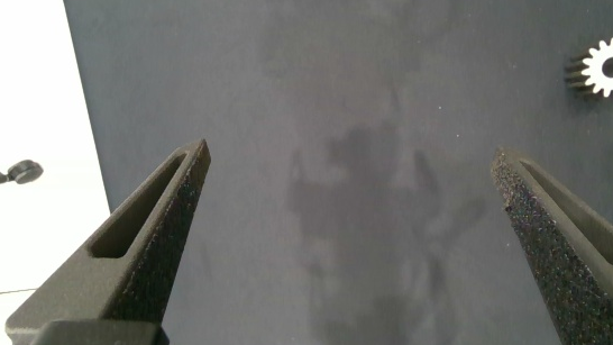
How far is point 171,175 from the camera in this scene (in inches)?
4.20

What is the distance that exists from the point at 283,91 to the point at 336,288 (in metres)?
0.187

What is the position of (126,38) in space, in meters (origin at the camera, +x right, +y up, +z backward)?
(-0.167, 0.125, -0.340)

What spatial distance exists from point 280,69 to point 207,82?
0.069m

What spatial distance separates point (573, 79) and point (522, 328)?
219mm

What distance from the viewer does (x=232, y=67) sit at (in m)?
0.329

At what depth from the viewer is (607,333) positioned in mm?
70

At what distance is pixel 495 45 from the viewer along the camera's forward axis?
29.3 cm

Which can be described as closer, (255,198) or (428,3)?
(428,3)

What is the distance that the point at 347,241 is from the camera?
334 mm

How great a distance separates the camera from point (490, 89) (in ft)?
0.977

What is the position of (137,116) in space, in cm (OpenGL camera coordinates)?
(-16.0, 5.3, -34.9)

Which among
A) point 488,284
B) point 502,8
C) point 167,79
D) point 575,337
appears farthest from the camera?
point 167,79

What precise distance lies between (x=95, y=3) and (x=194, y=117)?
14.1 cm

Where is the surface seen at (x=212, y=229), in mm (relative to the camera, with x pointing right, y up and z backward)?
(-89, -55, -353)

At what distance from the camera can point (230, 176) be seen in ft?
1.126

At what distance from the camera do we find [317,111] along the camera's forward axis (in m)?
0.323

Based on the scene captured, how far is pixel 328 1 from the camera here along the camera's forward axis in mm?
309

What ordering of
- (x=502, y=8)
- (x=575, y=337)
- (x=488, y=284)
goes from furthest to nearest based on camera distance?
(x=488, y=284), (x=502, y=8), (x=575, y=337)

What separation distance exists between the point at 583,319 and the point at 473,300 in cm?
27.4

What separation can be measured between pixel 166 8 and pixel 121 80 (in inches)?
3.13

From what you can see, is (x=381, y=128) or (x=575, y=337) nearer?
(x=575, y=337)

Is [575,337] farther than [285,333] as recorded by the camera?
No
